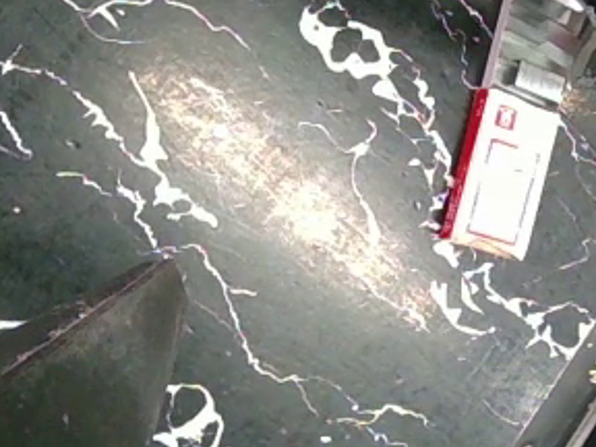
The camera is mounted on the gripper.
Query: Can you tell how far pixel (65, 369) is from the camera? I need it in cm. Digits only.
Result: 10.9
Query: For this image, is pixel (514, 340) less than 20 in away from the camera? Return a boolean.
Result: true
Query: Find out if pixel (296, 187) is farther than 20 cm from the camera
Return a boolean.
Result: true
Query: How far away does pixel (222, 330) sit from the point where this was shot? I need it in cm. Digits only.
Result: 32.3
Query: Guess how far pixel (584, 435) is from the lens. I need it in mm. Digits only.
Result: 394
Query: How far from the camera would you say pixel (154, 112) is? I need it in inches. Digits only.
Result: 12.1
